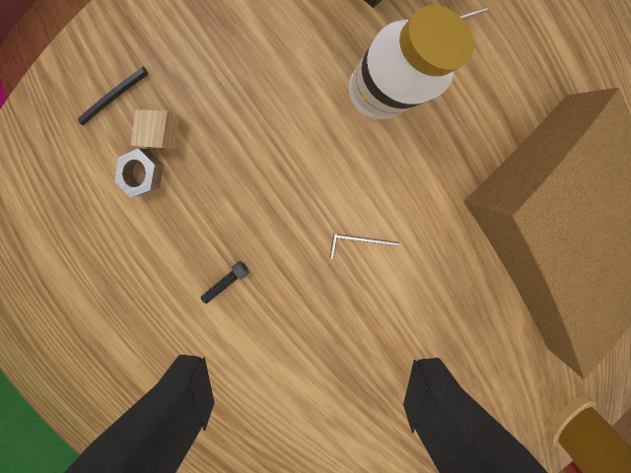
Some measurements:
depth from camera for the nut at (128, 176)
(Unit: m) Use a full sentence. The z-distance from the camera to the nut at (128, 176) is 0.214 m.
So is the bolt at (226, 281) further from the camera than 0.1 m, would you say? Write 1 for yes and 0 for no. 1
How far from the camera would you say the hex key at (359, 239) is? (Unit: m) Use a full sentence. The hex key at (359, 239) lies at roughly 0.240 m from the camera.
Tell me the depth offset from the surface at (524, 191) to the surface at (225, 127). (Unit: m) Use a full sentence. The depth of the surface at (225, 127) exceeds that of the surface at (524, 191) by 0.038 m.
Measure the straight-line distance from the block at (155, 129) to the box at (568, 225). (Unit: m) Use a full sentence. The real-world distance between the block at (155, 129) and the box at (568, 225) is approximately 0.293 m.
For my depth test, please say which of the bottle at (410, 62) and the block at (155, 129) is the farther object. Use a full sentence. Of the bottle at (410, 62) and the block at (155, 129), the one with the larger depth is the block.
